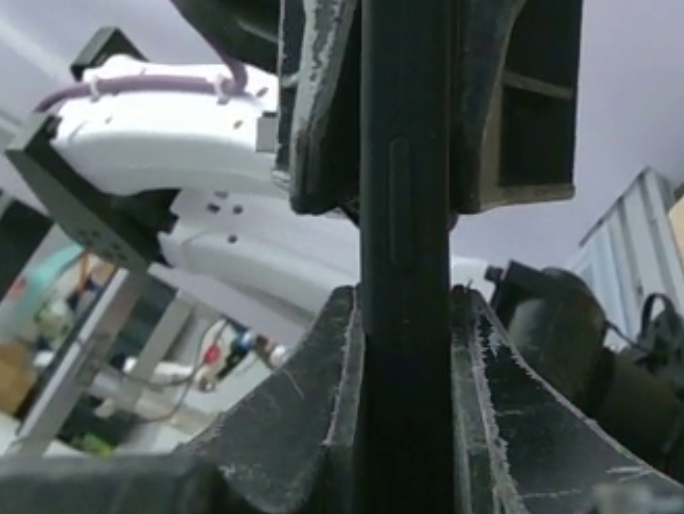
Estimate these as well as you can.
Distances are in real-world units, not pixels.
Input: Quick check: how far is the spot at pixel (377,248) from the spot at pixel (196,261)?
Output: 438 mm
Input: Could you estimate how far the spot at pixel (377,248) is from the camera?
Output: Close to 118 mm.
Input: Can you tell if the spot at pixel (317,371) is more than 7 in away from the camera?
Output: No
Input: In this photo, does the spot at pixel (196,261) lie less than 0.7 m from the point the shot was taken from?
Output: Yes
